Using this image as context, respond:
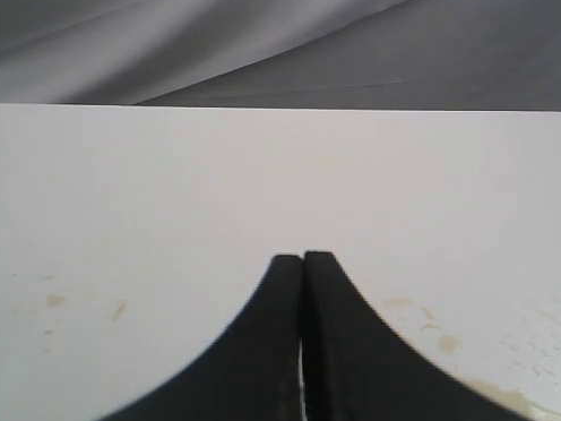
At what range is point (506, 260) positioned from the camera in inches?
17.11

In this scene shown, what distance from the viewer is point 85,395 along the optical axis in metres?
0.340

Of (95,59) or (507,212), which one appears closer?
(507,212)

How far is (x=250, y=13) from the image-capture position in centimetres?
104.8

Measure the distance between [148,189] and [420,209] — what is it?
0.823 ft

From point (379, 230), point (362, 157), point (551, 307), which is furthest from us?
point (362, 157)

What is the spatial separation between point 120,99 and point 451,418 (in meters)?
1.175

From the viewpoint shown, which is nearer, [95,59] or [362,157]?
[362,157]

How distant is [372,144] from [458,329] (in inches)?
10.76

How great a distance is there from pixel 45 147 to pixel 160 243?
22.9cm

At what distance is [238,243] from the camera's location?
1.498 ft

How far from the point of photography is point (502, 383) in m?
0.341

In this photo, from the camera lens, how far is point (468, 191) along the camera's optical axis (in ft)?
1.705

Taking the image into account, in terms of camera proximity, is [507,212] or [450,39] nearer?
[507,212]

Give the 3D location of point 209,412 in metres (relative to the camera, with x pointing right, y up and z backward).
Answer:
(-0.008, -0.022, -0.065)

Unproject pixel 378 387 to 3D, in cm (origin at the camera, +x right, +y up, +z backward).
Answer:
(1.2, -2.2, -7.0)

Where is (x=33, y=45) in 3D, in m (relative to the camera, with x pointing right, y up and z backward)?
(-0.481, 0.322, -1.089)

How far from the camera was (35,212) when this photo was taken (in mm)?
498

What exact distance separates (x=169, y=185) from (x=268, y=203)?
101 mm

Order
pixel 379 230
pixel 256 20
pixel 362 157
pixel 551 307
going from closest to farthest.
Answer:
pixel 551 307
pixel 379 230
pixel 362 157
pixel 256 20

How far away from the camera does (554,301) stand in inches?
15.65

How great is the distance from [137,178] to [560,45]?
3.040ft

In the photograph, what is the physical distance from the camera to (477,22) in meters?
1.061
